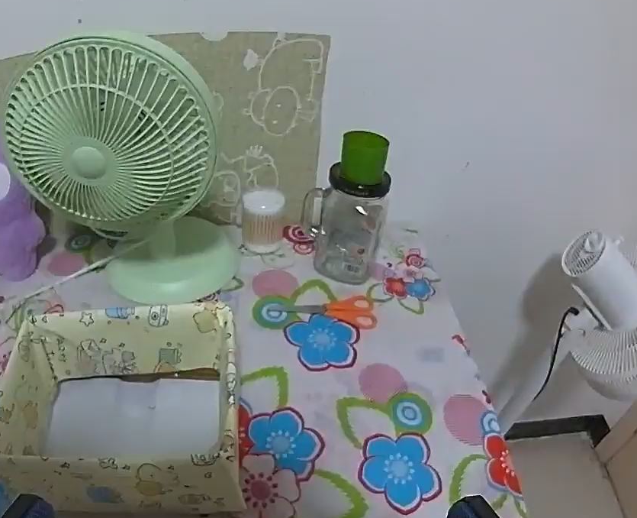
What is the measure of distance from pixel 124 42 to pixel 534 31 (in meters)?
0.538

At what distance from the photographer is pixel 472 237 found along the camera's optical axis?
2.553 feet

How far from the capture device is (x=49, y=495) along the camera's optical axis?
0.290 m

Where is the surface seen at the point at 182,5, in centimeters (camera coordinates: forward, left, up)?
(49.8, 14.7, 31.7)

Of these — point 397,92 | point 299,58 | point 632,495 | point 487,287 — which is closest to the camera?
point 299,58

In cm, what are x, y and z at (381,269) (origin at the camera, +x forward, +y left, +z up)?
(63.9, -8.5, -1.2)

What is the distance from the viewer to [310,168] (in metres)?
0.663

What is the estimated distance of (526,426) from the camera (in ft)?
4.208

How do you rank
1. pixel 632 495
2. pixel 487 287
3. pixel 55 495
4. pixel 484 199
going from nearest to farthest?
1. pixel 55 495
2. pixel 484 199
3. pixel 487 287
4. pixel 632 495

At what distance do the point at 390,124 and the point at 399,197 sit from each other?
0.121 metres

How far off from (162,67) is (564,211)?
702 mm

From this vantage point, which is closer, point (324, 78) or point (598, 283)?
point (324, 78)

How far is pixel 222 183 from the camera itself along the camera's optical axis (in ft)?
2.152

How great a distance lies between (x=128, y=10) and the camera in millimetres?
485

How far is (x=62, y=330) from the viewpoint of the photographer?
1.245 ft

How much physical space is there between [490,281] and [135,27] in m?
0.713

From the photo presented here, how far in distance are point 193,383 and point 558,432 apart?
4.385 feet

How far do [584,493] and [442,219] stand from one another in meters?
1.067

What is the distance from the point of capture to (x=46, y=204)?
17.14 inches

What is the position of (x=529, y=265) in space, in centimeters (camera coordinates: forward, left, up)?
(83.3, -40.0, 0.5)

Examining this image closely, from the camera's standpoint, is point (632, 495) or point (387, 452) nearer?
point (387, 452)

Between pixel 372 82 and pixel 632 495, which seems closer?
pixel 372 82

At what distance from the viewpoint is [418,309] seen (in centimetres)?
58.2
